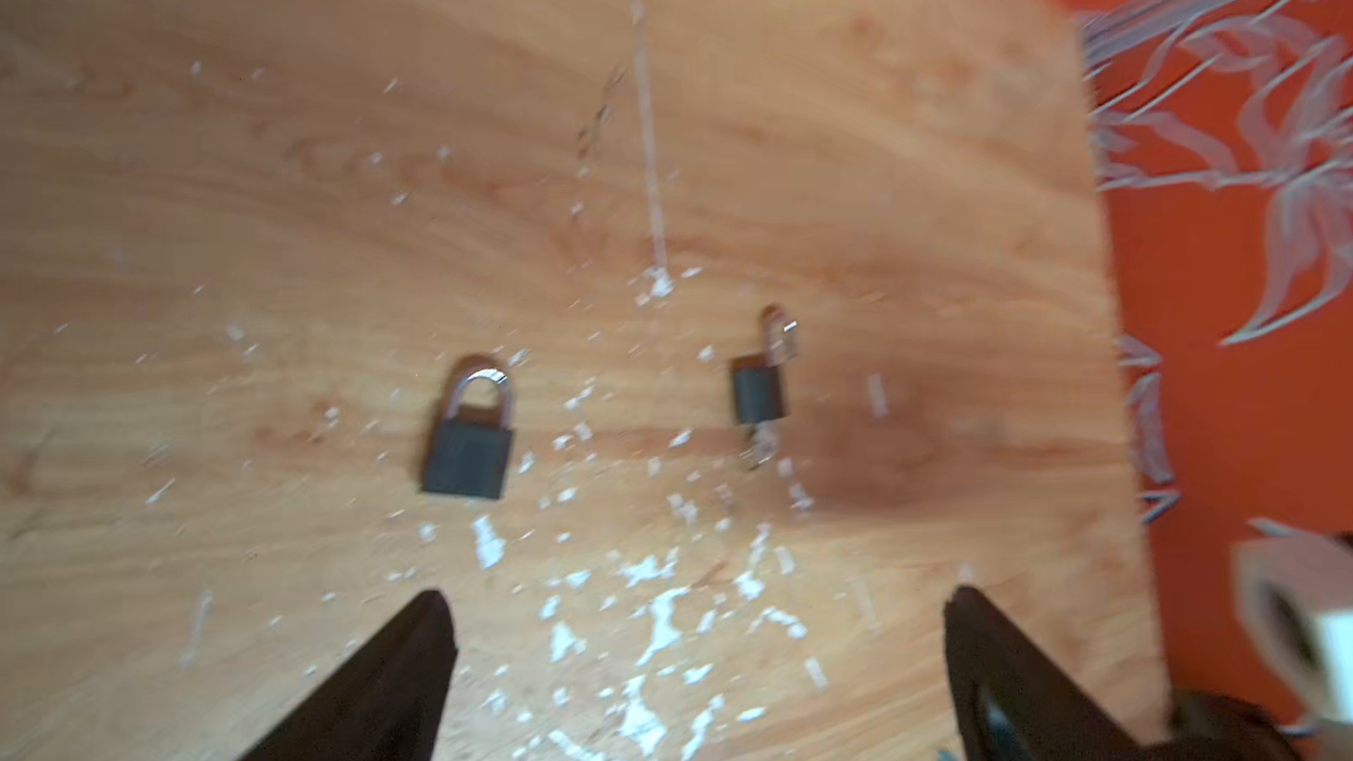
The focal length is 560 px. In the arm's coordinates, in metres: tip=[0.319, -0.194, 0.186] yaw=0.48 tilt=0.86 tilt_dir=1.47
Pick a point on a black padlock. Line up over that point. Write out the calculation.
Black padlock: at (756, 370)
Spot straight below the gripper: (468, 508)
Offset right in the image ≈ 0.147 m
Offset up in the image ≈ 0.061 m
Image right, in the arm's axes = (cos(yaw), sin(yaw)) = (cos(0.48), sin(0.48)) = (0.887, 0.462)
Image up, in the arm's axes = (-sin(yaw), cos(yaw)) = (-0.462, 0.887)
Move = offset right × image right + offset up × image up = 0.147 × (0.887, 0.462) + 0.061 × (-0.462, 0.887) = (0.102, 0.122) m
New position = tip + move = (0.319, -0.194) + (0.102, 0.122) = (0.421, -0.072) m
Distance to move = √(0.102² + 0.122²) = 0.159 m
Lined up to begin with (within 0.02 m)? 0.159 ≥ 0.02, so no
